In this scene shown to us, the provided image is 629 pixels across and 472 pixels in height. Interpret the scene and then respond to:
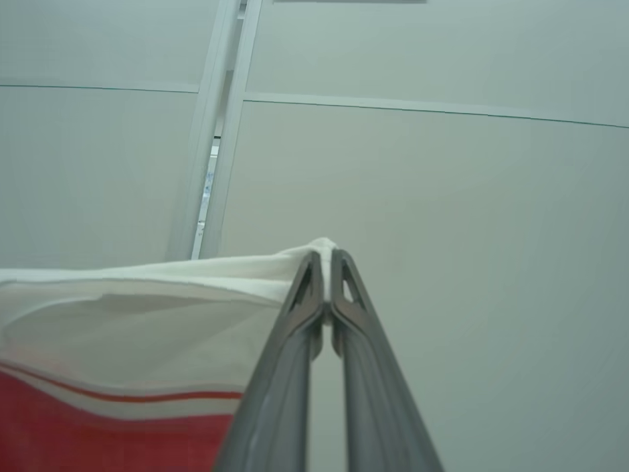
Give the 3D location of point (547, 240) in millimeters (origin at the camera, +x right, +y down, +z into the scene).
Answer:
(364, 7, 506)

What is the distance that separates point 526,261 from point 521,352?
138 millimetres

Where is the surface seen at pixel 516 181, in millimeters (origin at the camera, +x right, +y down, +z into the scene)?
(333, -89, 535)

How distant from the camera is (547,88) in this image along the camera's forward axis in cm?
56.5

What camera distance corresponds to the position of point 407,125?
0.578 metres

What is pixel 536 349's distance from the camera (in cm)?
48.7

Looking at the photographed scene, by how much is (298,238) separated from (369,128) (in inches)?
9.19

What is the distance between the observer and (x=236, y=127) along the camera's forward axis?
1.949ft

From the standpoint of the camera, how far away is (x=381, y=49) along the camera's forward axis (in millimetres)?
604

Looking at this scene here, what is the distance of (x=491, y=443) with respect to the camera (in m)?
0.453

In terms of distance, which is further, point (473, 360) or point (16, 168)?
point (16, 168)

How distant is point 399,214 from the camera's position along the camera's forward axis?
1.826 ft

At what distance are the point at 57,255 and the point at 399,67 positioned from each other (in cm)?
68.3

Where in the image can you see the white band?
(122, 322)

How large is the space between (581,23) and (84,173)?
0.921m

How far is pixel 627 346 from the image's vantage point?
0.455 meters

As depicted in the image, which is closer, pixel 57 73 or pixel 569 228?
pixel 569 228

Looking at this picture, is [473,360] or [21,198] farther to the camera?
[21,198]
